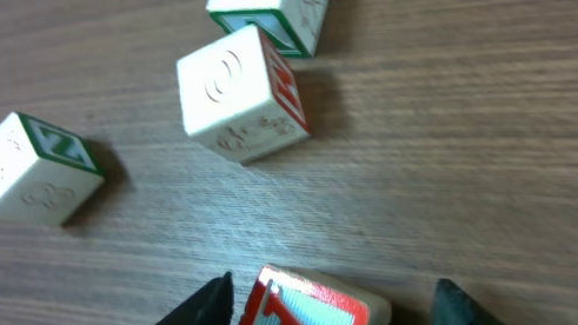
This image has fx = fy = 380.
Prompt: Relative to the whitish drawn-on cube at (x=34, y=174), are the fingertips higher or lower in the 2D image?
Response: lower

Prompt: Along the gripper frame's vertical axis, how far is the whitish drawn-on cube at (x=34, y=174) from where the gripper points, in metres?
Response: 0.007 up

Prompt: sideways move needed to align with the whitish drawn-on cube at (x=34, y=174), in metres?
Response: 0.110 to the left

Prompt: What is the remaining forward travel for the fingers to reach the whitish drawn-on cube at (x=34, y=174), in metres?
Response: 0.052

